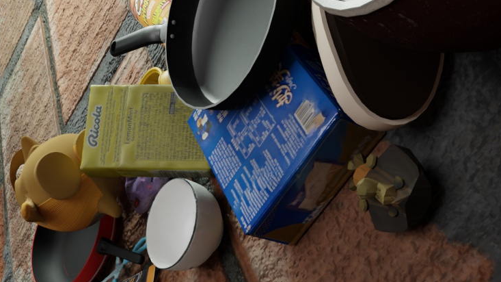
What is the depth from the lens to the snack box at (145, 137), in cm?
82.2
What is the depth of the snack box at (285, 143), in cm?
66.8
